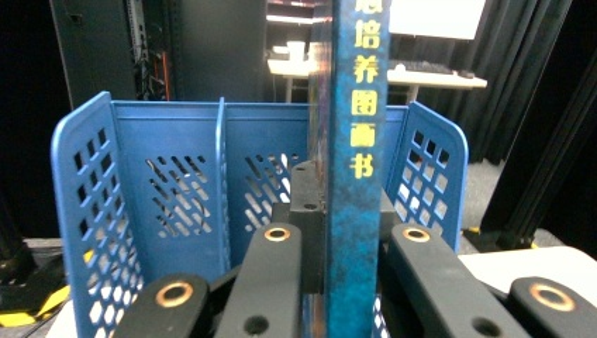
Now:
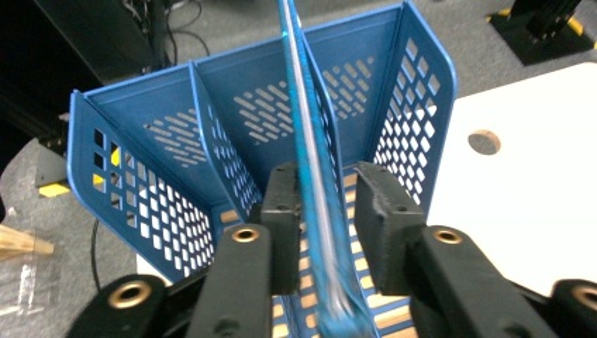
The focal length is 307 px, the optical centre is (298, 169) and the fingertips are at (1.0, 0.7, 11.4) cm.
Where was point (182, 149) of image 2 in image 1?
[169, 209]
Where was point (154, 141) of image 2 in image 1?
[146, 186]
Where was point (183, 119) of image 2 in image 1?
[188, 165]
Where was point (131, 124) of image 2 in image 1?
[135, 154]
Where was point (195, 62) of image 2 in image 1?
[225, 103]
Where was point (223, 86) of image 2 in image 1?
[240, 139]
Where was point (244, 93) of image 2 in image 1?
[256, 155]
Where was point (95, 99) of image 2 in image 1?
[117, 109]
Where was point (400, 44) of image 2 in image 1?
[406, 140]
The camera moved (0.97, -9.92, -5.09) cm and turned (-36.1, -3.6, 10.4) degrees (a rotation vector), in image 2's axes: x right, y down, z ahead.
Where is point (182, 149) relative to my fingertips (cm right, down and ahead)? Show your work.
Same point in image 1: (169, 209)
Lens distortion: small
Corrected for the turn = (169, 209) rotated by (36.1, 3.6, -10.4) degrees = (171, 29)
Disparity in y = 29 - 149 = -120 px
Pixels from centre = 29 - 169 = -140 px
Depth = (focal length * move down - pixels from centre * move ahead) / disparity = (307 * (-9.92) - (-140) * (-5.09)) / (-120) = (-3045.44 - 712.6) / (-120) = -3758.04 / (-120) = 31.3 cm
Right of the camera = (x - centre x) * depth / focal length = (182 - 298) * 31.3 / 307 = -11.8 cm
Down from the camera = (y - centre y) * depth / focal length = (149 - 169) * 31.3 / 307 = -2.0 cm
Offset = (right, down, depth) - fingertips = (-11.8, -2.0, 31.3) - (1.0, 0.7, 11.4) = (-12.8, -2.7, 19.9) cm
If I closed now, would that point be between the fingertips? no
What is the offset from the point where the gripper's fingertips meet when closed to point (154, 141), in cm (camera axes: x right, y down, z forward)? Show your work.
Same point in image 1: (146, 186)
Lens distortion: small
Corrected for the turn = (146, 186) rotated by (36.1, 3.6, -10.4) degrees = (136, 7)
Disparity in y = 7 - 141 = -134 px
Pixels from centre = 7 - 169 = -162 px
Depth = (focal length * move down - pixels from centre * move ahead) / disparity = (307 * (-9.92) - (-162) * (-5.09)) / (-134) = (-3045.44 - 824.58) / (-134) = -3870.02 / (-134) = 28.9 cm
Right of the camera: about -13.8 cm
Down from the camera: about -2.7 cm
Offset = (right, down, depth) - fingertips = (-13.8, -2.7, 28.9) - (1.0, 0.7, 11.4) = (-14.8, -3.4, 17.5) cm
If I closed now, would that point be between the fingertips? no
